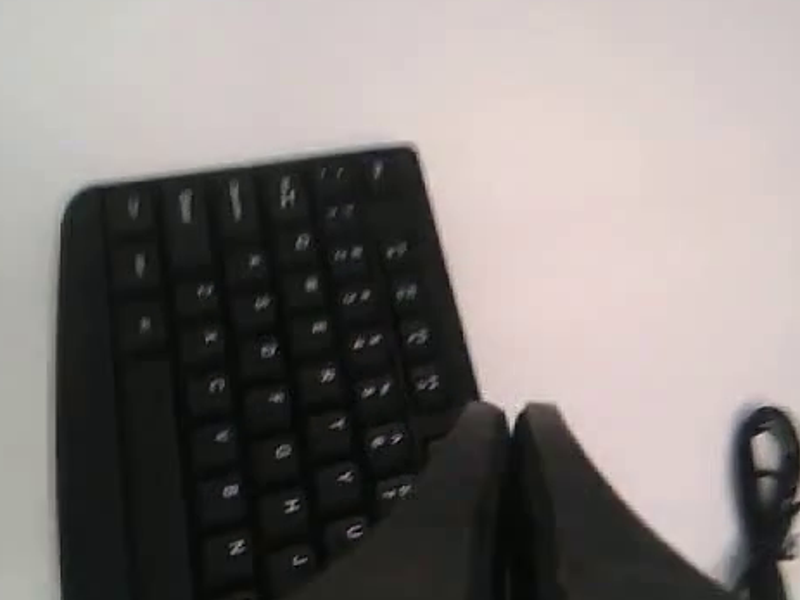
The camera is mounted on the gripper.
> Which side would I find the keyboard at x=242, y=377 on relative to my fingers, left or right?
That's left.
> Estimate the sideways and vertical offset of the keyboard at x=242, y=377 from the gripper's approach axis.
The gripper should go 9 cm left and 7 cm down.
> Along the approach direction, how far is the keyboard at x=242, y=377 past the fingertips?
Close to 18 cm.
